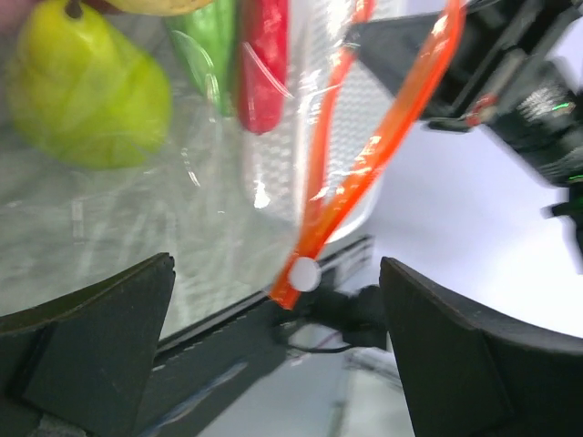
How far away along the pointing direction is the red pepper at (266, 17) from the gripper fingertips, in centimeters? 11.4 centimeters
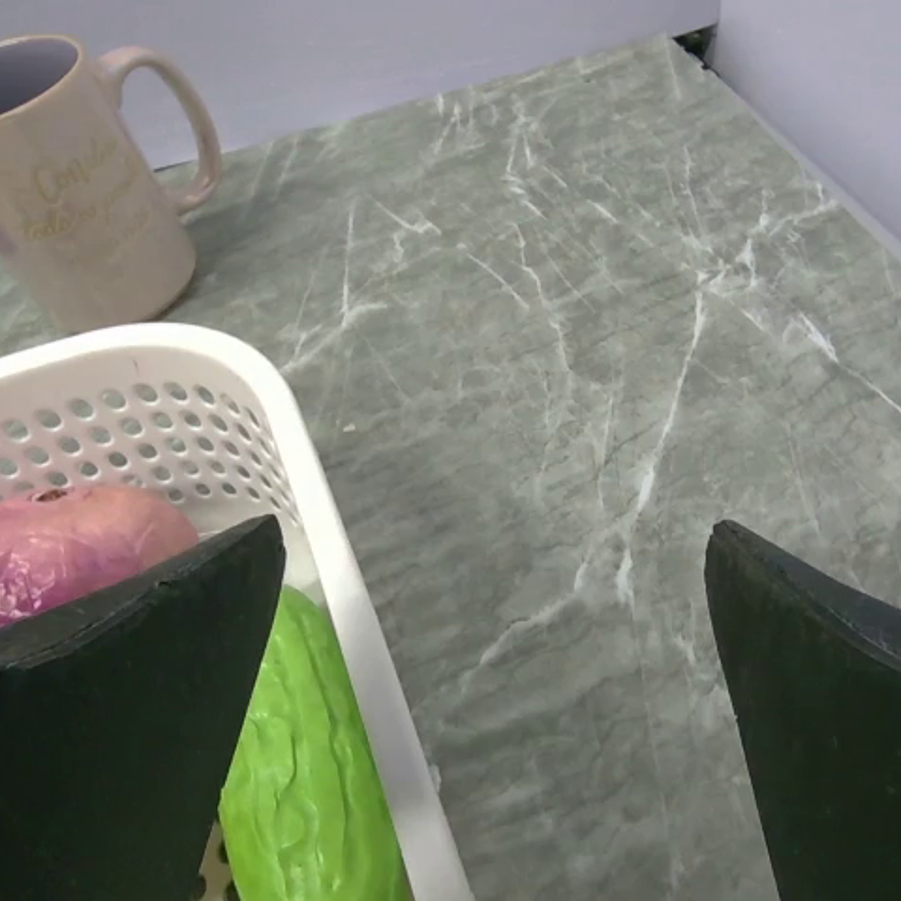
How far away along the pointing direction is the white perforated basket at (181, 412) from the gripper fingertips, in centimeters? 9.3 centimeters
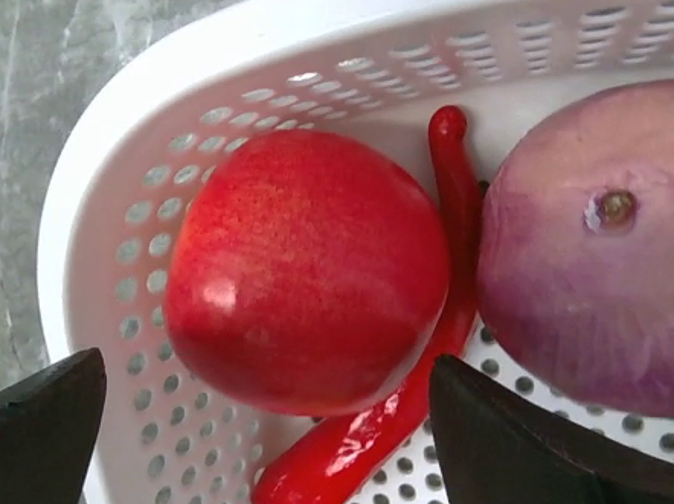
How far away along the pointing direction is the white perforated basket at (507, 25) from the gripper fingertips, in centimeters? 2.5 centimeters
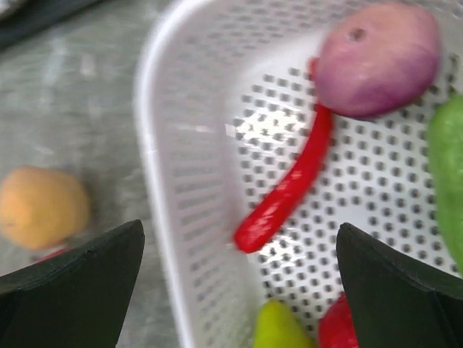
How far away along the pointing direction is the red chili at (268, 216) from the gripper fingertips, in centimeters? 6.9 centimeters
